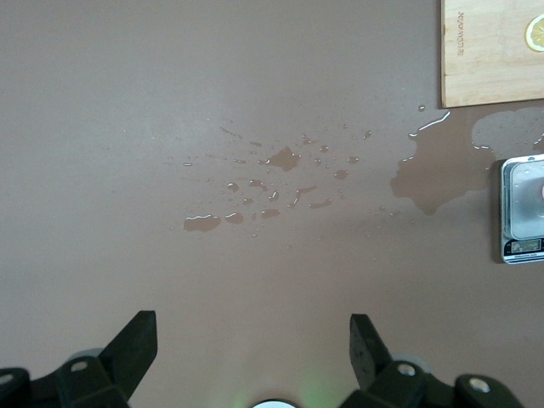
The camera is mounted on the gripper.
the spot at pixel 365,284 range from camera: 66.0 cm.
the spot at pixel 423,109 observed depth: 59.5 cm.
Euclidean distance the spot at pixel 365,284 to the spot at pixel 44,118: 69.0 cm.
